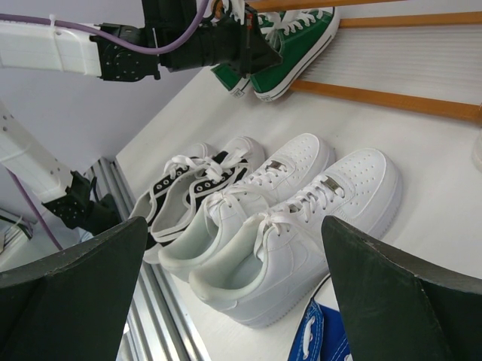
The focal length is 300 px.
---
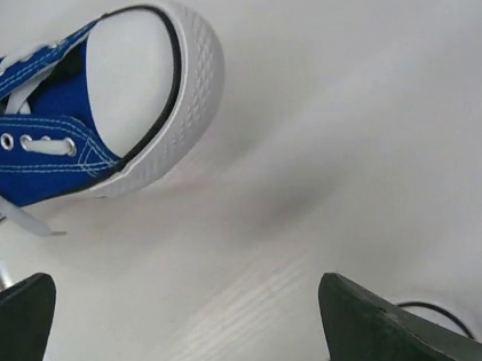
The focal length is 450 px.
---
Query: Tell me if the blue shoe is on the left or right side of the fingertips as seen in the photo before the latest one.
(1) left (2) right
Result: 2
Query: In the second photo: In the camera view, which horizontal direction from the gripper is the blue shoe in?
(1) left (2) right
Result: 1
